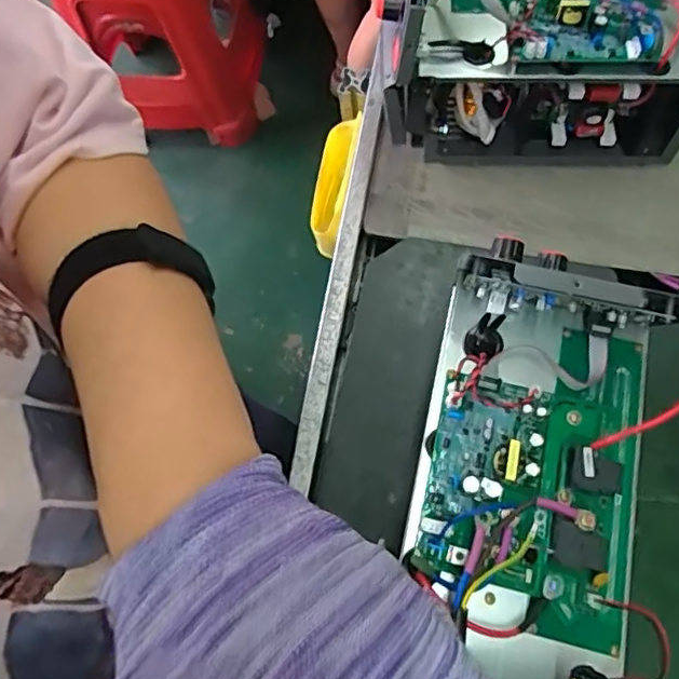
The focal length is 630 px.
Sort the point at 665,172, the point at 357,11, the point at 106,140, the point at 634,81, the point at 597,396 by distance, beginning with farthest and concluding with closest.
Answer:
the point at 357,11, the point at 665,172, the point at 634,81, the point at 597,396, the point at 106,140

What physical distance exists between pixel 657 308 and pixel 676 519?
0.888ft

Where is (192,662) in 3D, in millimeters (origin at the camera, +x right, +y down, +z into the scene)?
(-38, 83, 178)

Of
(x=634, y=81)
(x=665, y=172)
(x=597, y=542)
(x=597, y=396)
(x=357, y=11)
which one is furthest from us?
(x=357, y=11)

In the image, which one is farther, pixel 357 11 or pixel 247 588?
pixel 357 11

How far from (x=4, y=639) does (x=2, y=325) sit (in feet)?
0.373

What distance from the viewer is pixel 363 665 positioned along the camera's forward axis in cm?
17.1

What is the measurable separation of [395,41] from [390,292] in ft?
0.816

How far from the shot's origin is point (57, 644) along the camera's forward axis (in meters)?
0.268

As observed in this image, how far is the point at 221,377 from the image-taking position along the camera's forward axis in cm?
25.6

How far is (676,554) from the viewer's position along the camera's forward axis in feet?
1.926

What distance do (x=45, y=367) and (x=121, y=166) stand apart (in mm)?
104

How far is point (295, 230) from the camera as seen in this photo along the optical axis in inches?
64.25

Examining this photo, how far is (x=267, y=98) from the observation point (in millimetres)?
1676

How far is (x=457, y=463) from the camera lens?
0.443 metres

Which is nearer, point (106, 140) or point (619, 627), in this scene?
point (106, 140)

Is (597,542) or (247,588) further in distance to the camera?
(597,542)

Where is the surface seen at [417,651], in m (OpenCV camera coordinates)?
(0.022, 0.084, 0.183)

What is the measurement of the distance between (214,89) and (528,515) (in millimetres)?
1390

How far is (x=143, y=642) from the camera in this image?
0.189 metres

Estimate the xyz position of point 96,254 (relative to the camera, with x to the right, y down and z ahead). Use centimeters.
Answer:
(-10.2, -3.7, 26.9)

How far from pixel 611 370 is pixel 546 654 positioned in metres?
0.194

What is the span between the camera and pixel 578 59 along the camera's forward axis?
1.801ft
